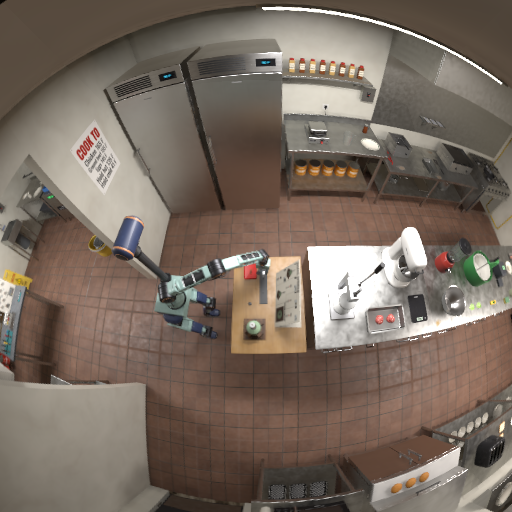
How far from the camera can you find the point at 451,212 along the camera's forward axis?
2806mm

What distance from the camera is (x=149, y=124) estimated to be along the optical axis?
168.2 cm

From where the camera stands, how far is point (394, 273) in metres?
1.425

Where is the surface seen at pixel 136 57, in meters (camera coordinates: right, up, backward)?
(-1.343, 2.232, -1.543)

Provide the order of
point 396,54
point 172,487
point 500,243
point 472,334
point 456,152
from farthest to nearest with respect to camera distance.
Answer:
point 500,243 > point 456,152 > point 472,334 > point 172,487 > point 396,54

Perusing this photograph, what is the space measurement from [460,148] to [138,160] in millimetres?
4722

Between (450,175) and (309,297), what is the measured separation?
2975 mm

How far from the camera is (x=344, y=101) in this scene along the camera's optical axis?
7.096 ft

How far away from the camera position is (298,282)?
1.432m

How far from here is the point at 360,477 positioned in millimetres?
1027

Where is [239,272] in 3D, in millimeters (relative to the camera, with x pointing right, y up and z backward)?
(-131, -131, -1764)

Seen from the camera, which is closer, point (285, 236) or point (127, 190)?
point (127, 190)

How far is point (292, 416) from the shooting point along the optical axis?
184.7 centimetres

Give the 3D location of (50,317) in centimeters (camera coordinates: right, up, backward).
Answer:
(-328.9, -98.4, -240.8)

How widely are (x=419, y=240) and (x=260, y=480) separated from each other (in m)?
2.259

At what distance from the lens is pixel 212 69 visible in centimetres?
127.6

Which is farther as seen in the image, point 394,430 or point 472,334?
point 472,334

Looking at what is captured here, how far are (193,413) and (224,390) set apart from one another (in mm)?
451

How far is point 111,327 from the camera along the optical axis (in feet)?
7.695

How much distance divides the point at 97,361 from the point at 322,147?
3.768 metres

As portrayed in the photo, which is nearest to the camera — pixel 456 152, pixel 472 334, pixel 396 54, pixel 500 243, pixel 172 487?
pixel 396 54

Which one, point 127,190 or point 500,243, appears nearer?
point 127,190

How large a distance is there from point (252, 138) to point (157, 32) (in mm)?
1686
